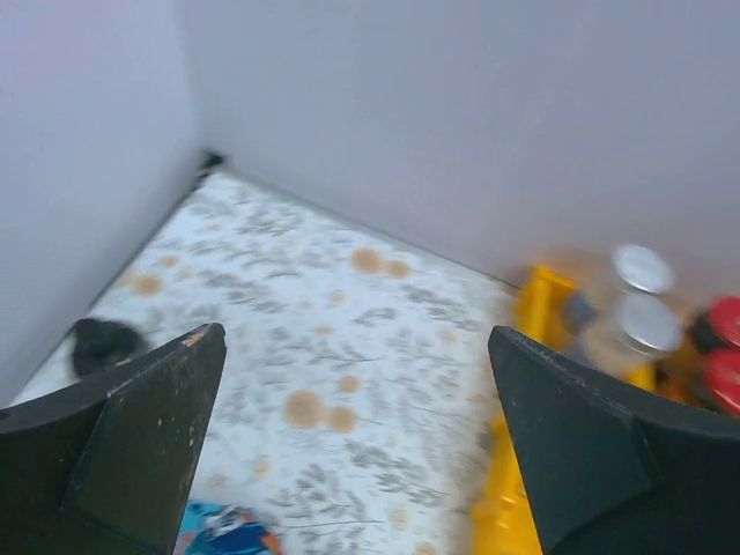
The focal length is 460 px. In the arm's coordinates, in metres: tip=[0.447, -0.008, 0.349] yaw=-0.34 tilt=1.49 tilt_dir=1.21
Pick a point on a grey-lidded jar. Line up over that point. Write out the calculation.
Grey-lidded jar: at (636, 271)
Going straight down, the gripper lands at: (288, 502)
Offset right in the picture ≈ 0.301 m
Offset up in the picture ≈ 0.186 m
Picture right, in the arm's axes = (cos(yaw), sin(yaw)) = (cos(-0.34), sin(-0.34)) = (0.943, -0.333)
Picture up, in the arm's axes = (-sin(yaw), cos(yaw)) = (0.333, 0.943)
Move = offset right · picture right + offset up · picture up = 0.301 · (0.943, -0.333) + 0.186 · (0.333, 0.943) = (0.346, 0.075) m
Target = tip + move = (0.447, -0.008) + (0.346, 0.075) = (0.793, 0.067) m
Length of the move = √(0.346² + 0.075²) = 0.354 m
Already lined up (within 0.02 m)? 0.354 ≥ 0.02, so no
